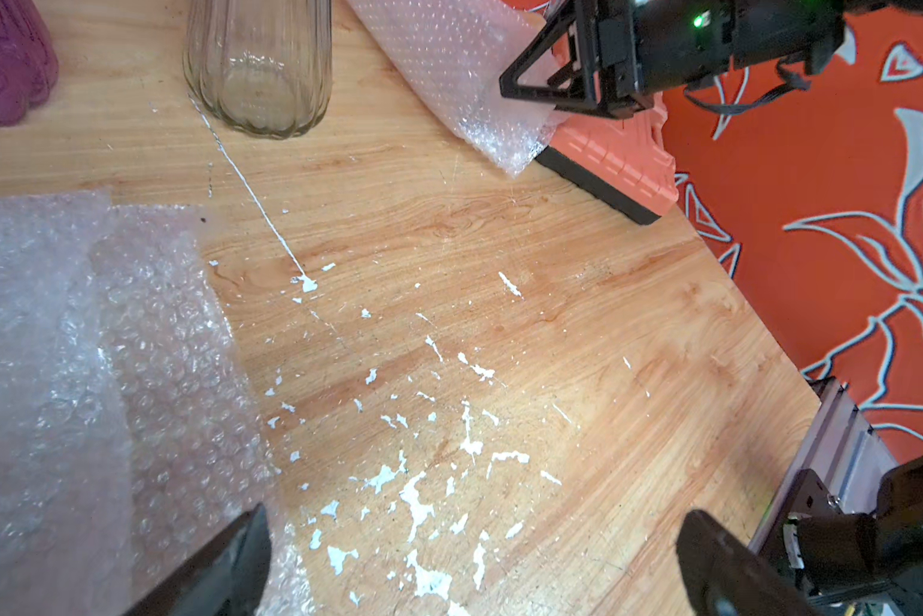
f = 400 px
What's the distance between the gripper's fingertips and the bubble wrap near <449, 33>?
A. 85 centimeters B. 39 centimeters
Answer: B. 39 centimeters
